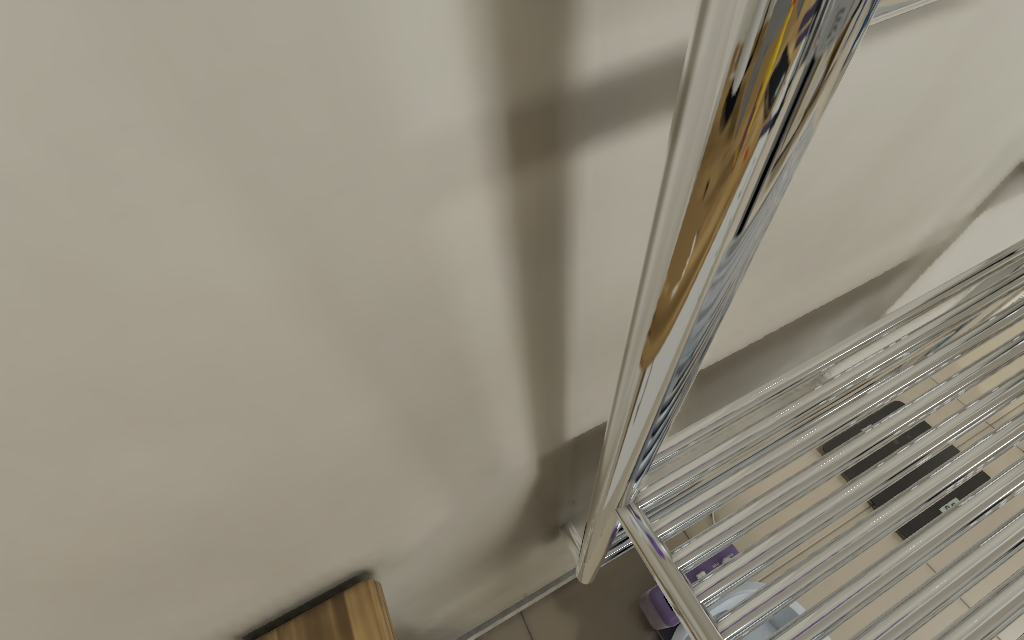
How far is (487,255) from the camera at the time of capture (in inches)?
6.92

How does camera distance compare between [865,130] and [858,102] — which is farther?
[865,130]

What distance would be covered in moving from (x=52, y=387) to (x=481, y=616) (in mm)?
979

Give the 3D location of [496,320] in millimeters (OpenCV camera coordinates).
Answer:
(-7, 0, 209)

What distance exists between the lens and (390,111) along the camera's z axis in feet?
0.39

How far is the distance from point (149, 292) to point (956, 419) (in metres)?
0.46

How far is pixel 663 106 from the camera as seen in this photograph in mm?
162

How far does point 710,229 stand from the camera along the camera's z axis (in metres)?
0.10

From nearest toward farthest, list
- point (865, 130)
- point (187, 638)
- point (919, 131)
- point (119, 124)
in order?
point (119, 124)
point (865, 130)
point (919, 131)
point (187, 638)

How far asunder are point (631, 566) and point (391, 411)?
1117 millimetres

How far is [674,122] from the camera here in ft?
0.31

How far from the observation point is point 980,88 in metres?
0.27

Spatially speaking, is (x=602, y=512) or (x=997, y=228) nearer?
(x=602, y=512)

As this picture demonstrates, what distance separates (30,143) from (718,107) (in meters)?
0.14

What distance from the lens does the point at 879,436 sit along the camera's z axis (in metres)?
0.31

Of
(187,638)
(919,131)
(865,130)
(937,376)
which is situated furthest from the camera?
(937,376)

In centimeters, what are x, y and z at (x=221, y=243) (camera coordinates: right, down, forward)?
(-8.0, -2.1, 12.4)

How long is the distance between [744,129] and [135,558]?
295 mm

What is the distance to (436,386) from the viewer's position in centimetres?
22.6

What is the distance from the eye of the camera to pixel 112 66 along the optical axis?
8.9 cm

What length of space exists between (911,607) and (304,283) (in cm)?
35.5

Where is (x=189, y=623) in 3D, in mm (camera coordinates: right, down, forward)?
(-209, 197, 293)

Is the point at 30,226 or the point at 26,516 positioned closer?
the point at 30,226
